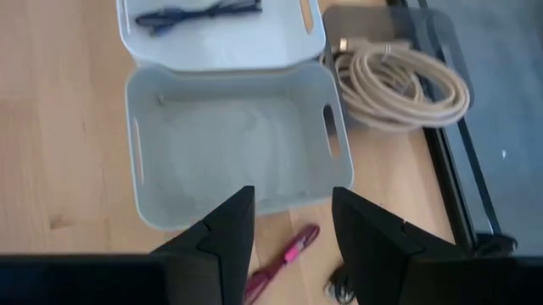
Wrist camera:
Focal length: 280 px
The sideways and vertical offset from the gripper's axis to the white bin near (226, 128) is 60 millimeters left and 32 millimeters down.
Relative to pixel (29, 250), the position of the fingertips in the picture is higher.
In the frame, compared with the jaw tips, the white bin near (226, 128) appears higher.
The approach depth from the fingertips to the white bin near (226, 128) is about 215 millimeters.
